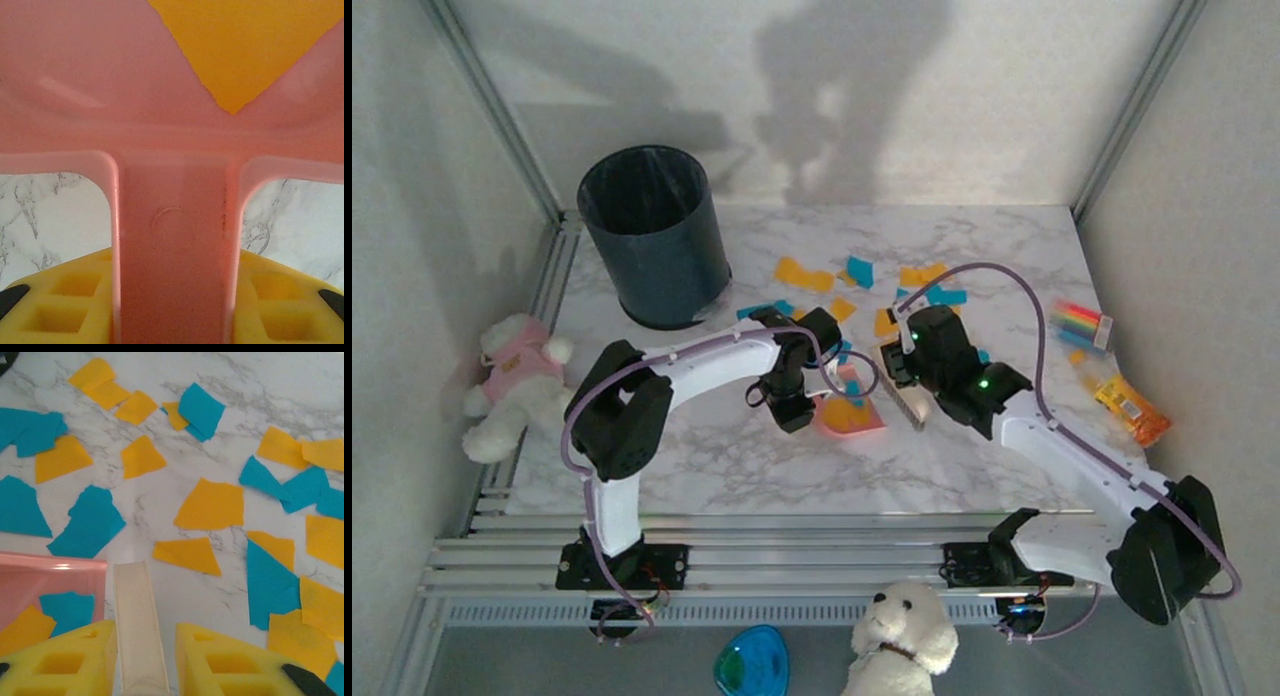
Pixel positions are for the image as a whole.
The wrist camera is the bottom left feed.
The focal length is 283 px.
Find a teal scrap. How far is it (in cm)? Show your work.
Pixel: (67, 610)
Endpoints: (48, 615), (94, 603)
Apparent size = sqrt((94 - 48)^2 + (615 - 603)^2) = 48 px
True size: about 4.2 cm
Depth = focal length * true size / apparent size = 283 * 4.2 / 48 = 24.8 cm
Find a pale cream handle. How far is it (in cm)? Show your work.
Pixel: (136, 603)
Endpoints: (116, 632), (159, 628)
Apparent size = sqrt((159 - 116)^2 + (632 - 628)^2) = 43 px
True size: about 1.3 cm
Depth = focal length * true size / apparent size = 283 * 1.3 / 43 = 8.6 cm
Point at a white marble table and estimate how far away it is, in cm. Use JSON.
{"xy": [152, 517], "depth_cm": 29.6}
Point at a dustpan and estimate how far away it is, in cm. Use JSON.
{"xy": [23, 581], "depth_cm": 25.8}
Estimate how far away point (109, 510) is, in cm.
29.8
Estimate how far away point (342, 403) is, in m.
0.370
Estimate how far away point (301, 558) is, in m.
0.280
